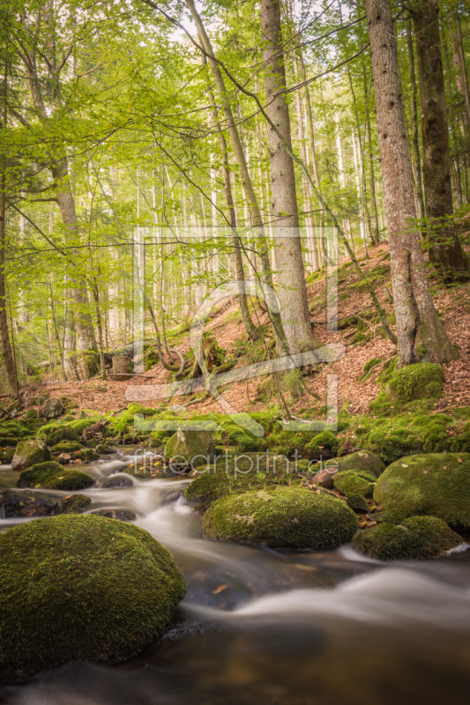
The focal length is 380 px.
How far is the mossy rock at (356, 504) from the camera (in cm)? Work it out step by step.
Edge pixels: (347, 503), (367, 503)
True size ~ 25.9 cm
Size in pixels = 367 - 347 = 20 px
Distance from the camera = focal length * true size / size in pixels = 380 * 25.9 / 20 = 492.1 cm
